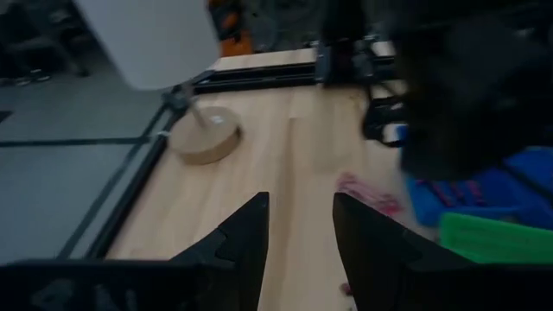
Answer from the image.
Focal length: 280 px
**How far left/right must the TCP travel to sit in line with the green basket seen at [488, 241]? Roughly is fine. Write numbers in words.**
Right: twenty-three centimetres

